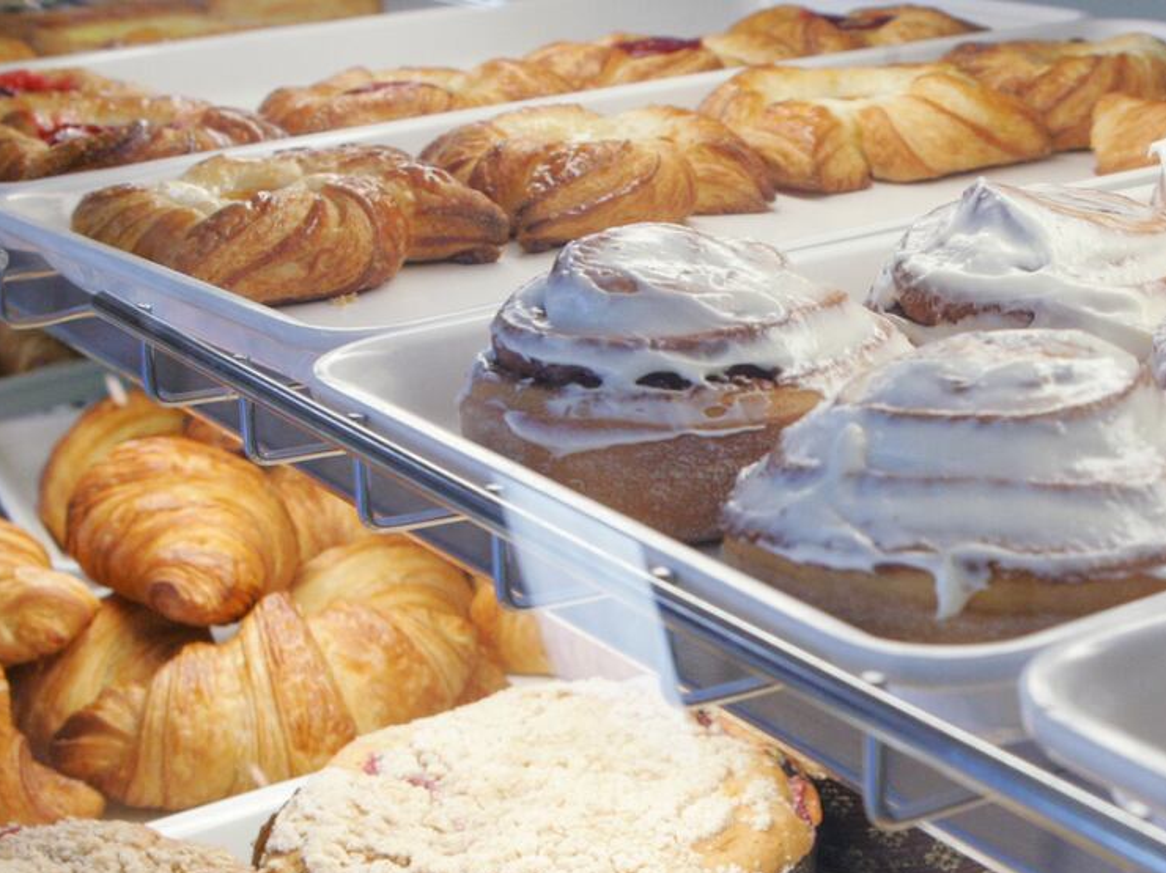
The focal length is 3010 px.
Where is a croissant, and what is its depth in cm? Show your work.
Position in the image: (291, 683)
Edges: (81, 774), (468, 598)
Span in the image = sqrt((468 - 81)^2 + (774 - 598)^2) = 425 px
Physical span ≈ 12.9 cm
Depth = focal length * physical span / span in the image = 3010 * 12.9 / 425 = 91.4 cm
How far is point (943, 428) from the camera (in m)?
0.51
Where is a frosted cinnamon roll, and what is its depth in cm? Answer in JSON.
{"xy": [1001, 491], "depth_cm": 50.6}
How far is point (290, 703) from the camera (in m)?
0.90
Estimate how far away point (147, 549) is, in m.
0.96
